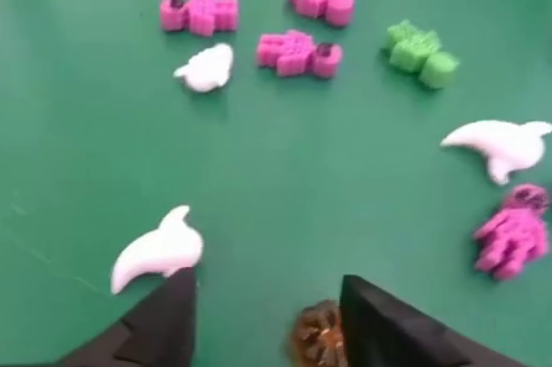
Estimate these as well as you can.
Turning the picture a quarter turn clockwise, is the orange trinket at 318,344 then below or above the white trinket at 157,248?
Answer: below
If the photo is flipped horizontally, on which side of the white trinket at 157,248 would the orange trinket at 318,344 appear: right or left?
Answer: left
